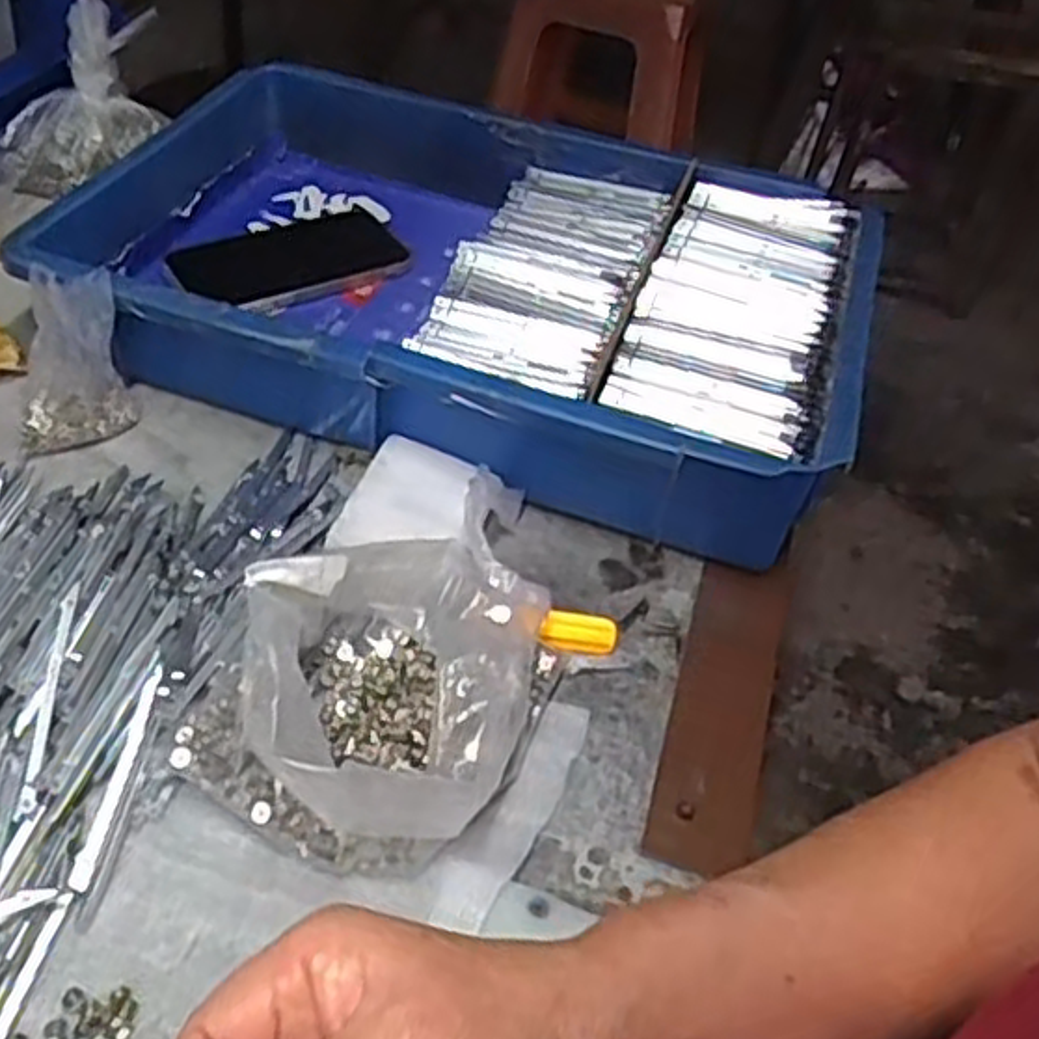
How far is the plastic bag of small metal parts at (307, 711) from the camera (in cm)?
41.6
